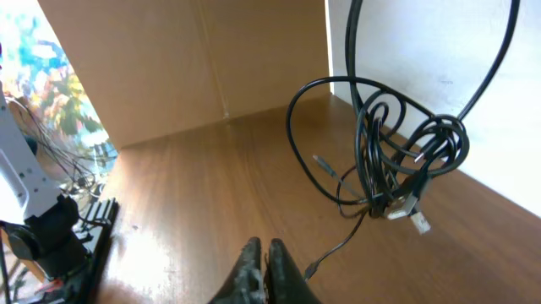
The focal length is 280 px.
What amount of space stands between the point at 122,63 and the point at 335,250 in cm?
79.5

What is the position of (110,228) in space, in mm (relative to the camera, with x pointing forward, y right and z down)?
(588, -341, 166)

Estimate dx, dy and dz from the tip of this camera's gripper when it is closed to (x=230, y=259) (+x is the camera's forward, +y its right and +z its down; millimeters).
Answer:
(375, -65, 151)

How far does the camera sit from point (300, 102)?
1053 millimetres

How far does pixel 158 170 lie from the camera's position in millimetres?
772

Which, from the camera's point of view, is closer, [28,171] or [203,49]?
[28,171]

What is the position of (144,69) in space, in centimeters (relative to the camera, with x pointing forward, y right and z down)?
(85.2, -38.4, -25.6)

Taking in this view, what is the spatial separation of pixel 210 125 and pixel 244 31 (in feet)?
1.114

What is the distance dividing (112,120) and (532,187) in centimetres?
106.2

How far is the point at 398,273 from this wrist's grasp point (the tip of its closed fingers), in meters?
0.388

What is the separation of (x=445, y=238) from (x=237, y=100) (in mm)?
742

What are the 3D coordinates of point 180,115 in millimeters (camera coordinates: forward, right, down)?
(951, -304, -126)

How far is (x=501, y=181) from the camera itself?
0.493 metres

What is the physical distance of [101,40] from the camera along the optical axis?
0.789 m

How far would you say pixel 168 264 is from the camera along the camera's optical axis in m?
0.480

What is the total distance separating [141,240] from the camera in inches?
21.47

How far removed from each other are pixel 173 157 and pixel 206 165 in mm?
133

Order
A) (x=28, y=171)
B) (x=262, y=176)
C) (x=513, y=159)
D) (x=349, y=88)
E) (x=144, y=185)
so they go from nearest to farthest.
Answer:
(x=28, y=171)
(x=513, y=159)
(x=262, y=176)
(x=144, y=185)
(x=349, y=88)

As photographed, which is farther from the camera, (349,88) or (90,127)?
(90,127)

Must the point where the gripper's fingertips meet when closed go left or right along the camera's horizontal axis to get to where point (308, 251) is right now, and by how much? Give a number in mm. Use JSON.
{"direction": "right", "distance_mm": 67}

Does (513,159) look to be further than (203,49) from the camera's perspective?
No

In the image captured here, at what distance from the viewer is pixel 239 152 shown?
792 millimetres

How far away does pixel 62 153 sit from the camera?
2391 mm

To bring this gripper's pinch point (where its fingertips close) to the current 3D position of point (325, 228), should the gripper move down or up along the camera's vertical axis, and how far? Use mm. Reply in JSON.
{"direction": "down", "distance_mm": 105}

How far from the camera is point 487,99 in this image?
47.9 centimetres

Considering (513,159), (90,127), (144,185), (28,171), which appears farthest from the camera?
(90,127)

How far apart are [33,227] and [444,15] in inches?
30.31
